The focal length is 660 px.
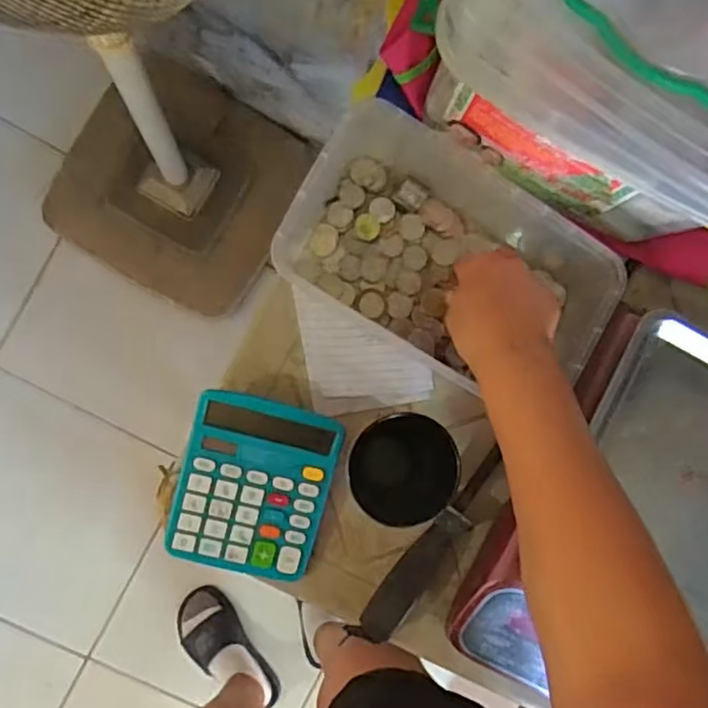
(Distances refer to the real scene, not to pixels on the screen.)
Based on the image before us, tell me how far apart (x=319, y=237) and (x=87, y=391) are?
78.0 centimetres

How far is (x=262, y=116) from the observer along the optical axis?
122.9 centimetres

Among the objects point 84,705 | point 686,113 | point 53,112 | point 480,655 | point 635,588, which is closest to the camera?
point 635,588

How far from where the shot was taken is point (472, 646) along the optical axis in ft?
1.742

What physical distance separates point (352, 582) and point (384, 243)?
0.293m

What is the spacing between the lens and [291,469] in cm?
53.7

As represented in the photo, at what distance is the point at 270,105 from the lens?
1.181 metres

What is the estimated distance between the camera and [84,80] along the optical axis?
4.725 feet

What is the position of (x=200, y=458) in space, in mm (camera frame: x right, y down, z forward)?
(-122, 85, 530)

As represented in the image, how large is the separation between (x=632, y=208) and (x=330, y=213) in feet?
0.800

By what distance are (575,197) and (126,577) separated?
1029 millimetres

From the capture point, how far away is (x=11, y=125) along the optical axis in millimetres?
1401

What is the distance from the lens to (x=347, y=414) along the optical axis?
1.887ft

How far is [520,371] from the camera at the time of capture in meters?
0.429

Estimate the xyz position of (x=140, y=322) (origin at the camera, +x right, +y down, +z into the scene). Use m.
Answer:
(-0.374, -0.050, 1.203)

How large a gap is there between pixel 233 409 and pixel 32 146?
3.797ft

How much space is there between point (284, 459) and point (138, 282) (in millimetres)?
760

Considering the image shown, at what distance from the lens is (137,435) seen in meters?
1.200

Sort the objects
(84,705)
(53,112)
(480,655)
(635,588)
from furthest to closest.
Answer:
1. (53,112)
2. (84,705)
3. (480,655)
4. (635,588)

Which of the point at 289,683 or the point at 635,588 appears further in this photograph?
the point at 289,683

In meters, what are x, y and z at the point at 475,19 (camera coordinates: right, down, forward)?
(0.076, -0.204, 0.428)

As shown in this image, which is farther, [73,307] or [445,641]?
[73,307]
